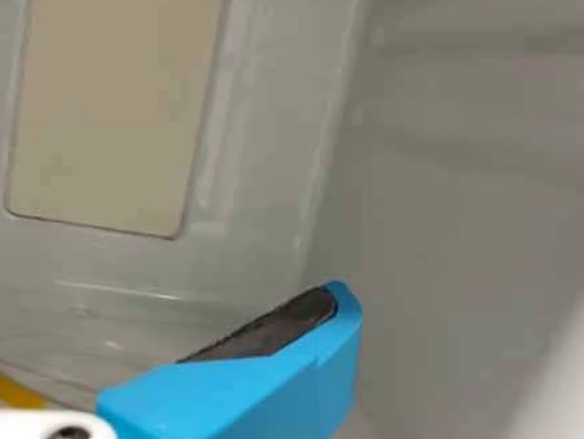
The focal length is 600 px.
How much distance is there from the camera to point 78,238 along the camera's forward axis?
1.082ft

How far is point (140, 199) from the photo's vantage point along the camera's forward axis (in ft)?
1.085

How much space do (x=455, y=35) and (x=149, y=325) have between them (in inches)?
8.21

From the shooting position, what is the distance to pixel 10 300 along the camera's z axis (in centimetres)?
31.6

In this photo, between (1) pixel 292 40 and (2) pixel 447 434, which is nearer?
(2) pixel 447 434

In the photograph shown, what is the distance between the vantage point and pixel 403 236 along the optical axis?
0.901 ft

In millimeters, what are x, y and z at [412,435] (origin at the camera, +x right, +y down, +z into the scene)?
(48, 87, 245)

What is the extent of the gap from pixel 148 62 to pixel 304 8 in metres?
0.087

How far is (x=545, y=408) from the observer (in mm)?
184

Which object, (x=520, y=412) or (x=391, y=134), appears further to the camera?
(x=391, y=134)

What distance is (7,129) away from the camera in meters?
0.310

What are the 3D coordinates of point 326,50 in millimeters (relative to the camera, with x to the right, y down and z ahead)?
(19, -92, 333)

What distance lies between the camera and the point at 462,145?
24.4cm

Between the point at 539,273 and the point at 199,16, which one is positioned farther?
the point at 199,16

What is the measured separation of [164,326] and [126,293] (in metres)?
0.032

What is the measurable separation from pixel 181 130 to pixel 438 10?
0.141 m

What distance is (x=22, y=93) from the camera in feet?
1.006
